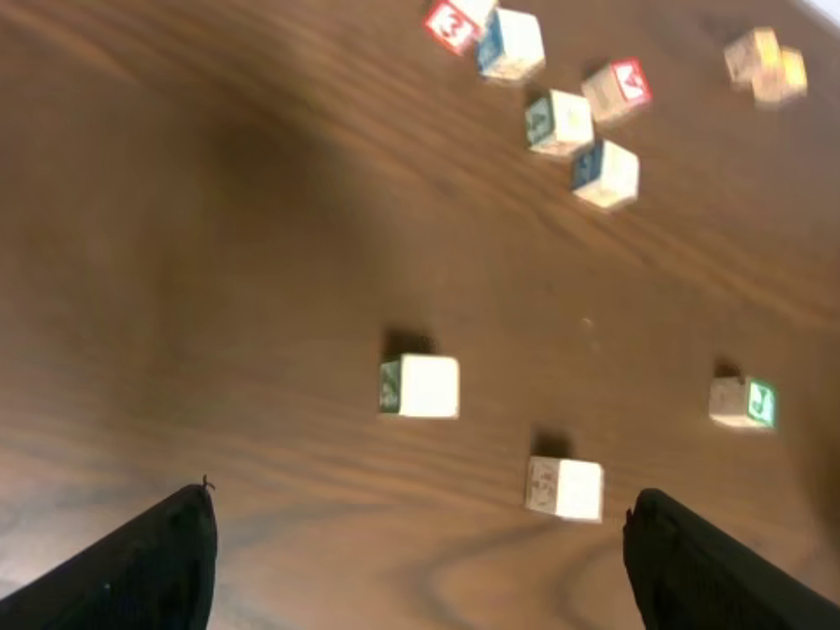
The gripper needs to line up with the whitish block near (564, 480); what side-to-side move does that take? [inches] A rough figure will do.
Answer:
Right 3 inches
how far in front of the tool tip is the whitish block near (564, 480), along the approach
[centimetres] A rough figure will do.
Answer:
~17 centimetres
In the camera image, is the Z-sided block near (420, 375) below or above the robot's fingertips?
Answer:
Above
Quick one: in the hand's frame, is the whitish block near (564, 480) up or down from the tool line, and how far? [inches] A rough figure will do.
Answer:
Down 6 inches
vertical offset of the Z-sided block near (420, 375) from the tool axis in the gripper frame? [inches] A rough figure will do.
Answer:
Down 3 inches
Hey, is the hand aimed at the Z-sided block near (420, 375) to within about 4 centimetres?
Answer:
No
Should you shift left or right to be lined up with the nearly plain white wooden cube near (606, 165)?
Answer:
Right
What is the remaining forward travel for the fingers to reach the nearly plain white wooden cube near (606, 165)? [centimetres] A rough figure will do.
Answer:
~30 centimetres
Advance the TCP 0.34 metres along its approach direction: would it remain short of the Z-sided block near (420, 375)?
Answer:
No
